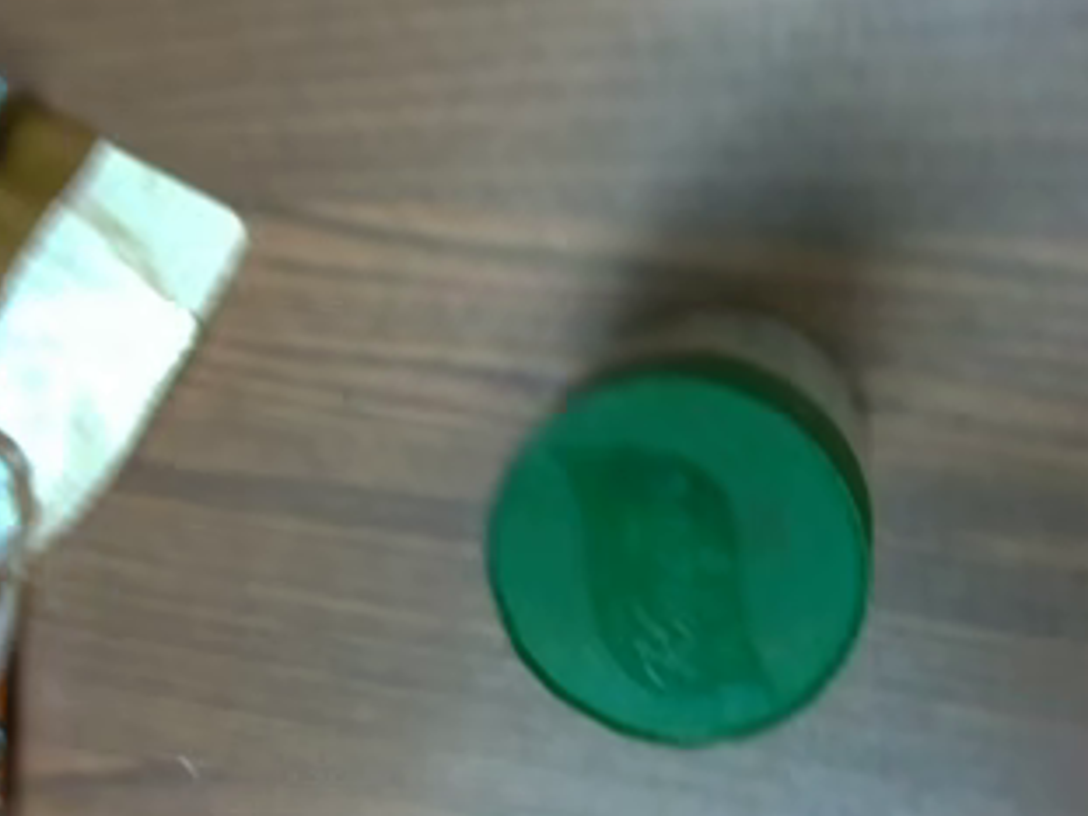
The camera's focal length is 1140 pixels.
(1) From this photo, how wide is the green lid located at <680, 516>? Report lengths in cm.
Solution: 6.3 cm
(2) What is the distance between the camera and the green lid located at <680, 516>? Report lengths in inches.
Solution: 7.3 in
